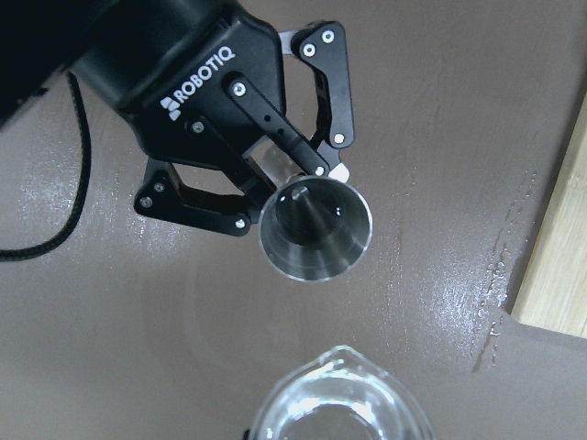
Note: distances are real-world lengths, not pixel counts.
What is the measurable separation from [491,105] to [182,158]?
313 millimetres

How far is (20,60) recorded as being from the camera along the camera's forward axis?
125 millimetres

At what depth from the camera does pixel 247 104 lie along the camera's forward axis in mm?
189

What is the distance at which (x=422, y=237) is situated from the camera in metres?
0.42

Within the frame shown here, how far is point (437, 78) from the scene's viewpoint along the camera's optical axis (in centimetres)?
38.9

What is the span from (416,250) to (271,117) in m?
0.27

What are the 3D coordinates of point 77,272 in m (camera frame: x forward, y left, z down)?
(0.431, 0.221, 0.055)

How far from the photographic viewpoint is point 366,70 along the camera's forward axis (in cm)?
38.9

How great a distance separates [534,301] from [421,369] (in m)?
0.13

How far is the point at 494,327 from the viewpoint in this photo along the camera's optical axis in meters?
0.43

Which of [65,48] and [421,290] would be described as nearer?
[65,48]

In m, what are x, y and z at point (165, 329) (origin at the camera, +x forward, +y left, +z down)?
(0.439, 0.134, 0.115)

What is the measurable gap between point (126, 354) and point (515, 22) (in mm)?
496

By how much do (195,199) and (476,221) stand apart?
300 mm

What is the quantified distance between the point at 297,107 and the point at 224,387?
0.30 metres

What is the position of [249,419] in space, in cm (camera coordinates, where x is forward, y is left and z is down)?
(45.5, 4.9, 21.6)

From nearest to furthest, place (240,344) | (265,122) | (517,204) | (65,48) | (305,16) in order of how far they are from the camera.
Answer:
(65,48)
(265,122)
(305,16)
(517,204)
(240,344)

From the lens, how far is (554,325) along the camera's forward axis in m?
0.41

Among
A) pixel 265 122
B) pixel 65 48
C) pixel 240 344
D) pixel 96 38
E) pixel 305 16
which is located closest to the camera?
pixel 65 48

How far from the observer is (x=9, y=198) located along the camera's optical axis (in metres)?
0.42

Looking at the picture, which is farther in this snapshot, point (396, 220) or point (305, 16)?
point (396, 220)

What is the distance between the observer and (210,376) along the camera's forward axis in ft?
1.47

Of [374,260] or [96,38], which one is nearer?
[96,38]
